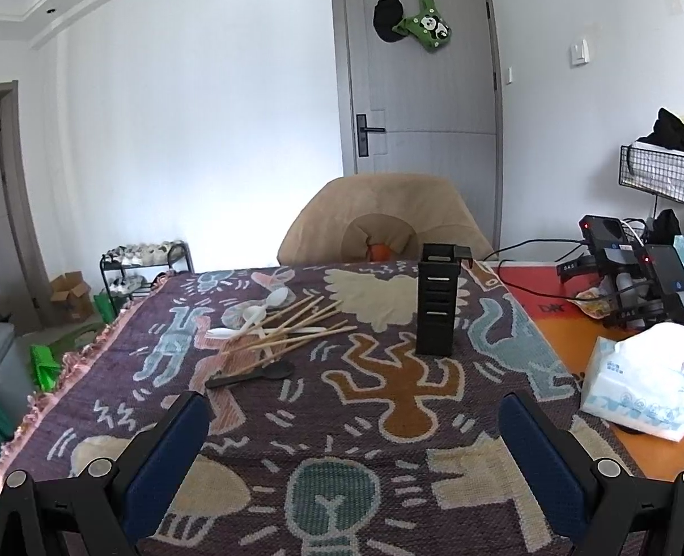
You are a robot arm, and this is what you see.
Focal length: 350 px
The real-world distance between the spot at (x=398, y=155) and the spot at (x=301, y=488) is approximately 1.789 m.
The spot at (x=139, y=155) is at a depth of 1.857 m.
The spot at (x=398, y=155) appears at a camera distance of 1.796 m.
The distance between the lens and the spot at (x=525, y=174) is 1.456 m.
